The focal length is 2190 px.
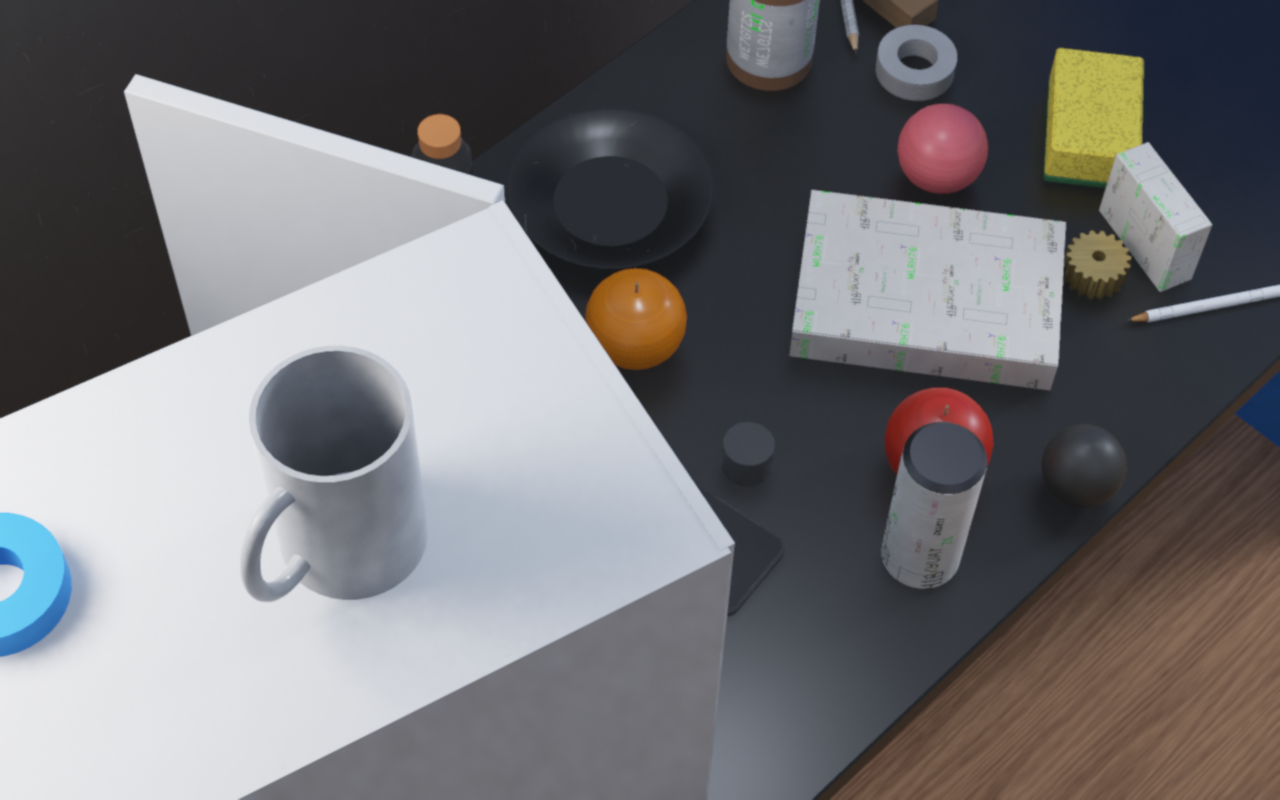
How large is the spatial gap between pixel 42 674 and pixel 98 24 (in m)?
0.76

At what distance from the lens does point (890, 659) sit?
144.0 cm

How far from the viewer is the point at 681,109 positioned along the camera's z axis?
1.70 metres

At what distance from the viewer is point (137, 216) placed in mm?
1866

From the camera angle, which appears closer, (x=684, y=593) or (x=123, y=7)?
(x=684, y=593)

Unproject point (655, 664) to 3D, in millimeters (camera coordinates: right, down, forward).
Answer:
(8, 140, 1158)

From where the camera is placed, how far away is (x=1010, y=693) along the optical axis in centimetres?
220.9

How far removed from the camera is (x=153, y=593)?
108.1 cm

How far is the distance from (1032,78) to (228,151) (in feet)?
2.35

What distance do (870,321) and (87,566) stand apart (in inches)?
25.61

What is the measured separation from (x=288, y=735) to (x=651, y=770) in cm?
29.8

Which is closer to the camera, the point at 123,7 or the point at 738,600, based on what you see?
the point at 738,600

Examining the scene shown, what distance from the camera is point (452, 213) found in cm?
124.0

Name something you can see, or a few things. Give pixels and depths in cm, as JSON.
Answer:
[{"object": "book", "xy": [930, 290], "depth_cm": 156.5}]

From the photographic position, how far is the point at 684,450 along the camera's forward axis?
152.5 cm

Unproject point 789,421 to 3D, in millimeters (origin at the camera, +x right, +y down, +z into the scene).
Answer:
(105, 15, 1540)

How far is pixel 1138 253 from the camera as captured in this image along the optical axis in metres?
1.61

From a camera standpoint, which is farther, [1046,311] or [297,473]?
[1046,311]
